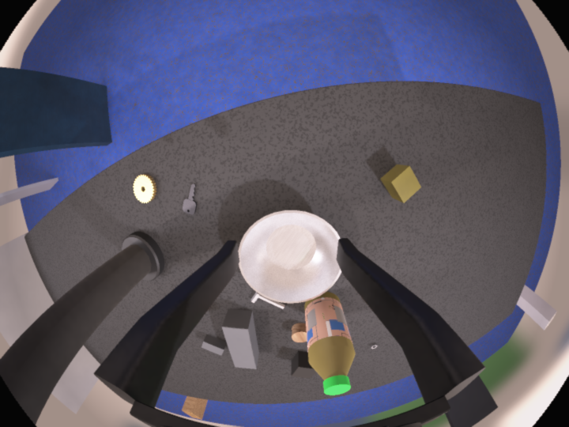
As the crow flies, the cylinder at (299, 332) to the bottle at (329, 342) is 11.4 centimetres.
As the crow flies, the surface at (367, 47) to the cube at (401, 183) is 128.1 centimetres.
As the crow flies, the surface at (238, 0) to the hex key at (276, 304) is 171.0 centimetres.
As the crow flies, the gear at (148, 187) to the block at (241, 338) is 27.7 centimetres.
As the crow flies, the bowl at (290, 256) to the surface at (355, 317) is 17.9 centimetres.
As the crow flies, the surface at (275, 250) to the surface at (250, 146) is 14.4 centimetres.
